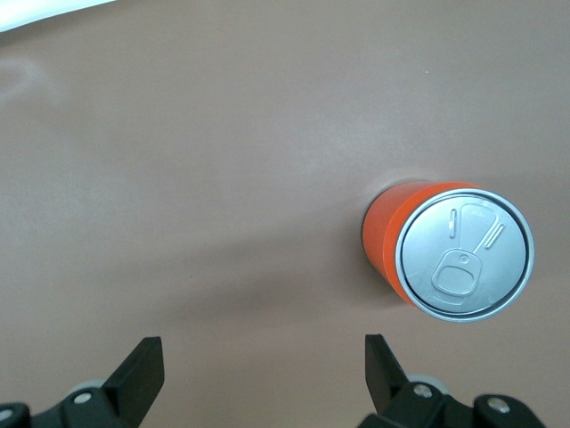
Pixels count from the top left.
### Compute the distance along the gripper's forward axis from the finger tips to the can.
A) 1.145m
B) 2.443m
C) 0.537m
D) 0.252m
D

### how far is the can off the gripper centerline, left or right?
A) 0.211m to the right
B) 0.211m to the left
A

